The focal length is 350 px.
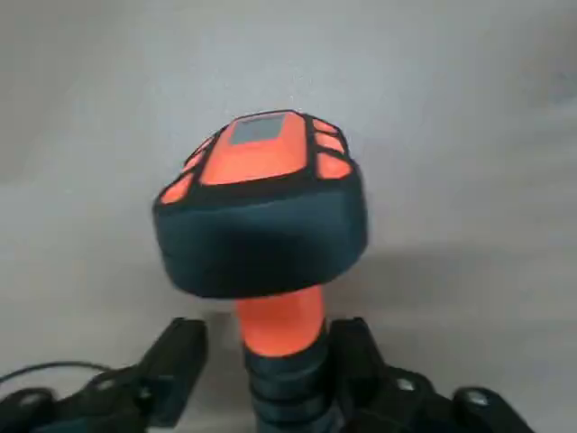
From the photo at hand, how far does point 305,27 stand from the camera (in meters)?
0.18

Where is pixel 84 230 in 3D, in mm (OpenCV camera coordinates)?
(-113, 6, 188)

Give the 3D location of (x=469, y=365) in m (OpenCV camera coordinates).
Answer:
(0.097, 0.079, 0.189)

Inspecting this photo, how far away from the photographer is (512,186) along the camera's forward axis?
181 mm

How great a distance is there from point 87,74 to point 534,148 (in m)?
0.24

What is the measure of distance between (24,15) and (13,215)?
0.10m

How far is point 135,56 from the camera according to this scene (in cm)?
18.1

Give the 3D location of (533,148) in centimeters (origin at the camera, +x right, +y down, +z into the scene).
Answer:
(12.5, -3.7, 17.9)

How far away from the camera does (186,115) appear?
0.598 feet

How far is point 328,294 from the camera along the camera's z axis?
0.615ft

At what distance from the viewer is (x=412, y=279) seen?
186 mm

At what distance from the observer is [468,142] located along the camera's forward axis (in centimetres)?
18.0

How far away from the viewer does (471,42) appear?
176 mm

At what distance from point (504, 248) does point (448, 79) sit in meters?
0.09

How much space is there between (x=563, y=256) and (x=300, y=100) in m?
0.16

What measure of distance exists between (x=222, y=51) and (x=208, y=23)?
0.02 meters

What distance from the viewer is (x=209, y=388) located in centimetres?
19.3

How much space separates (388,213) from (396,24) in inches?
3.79
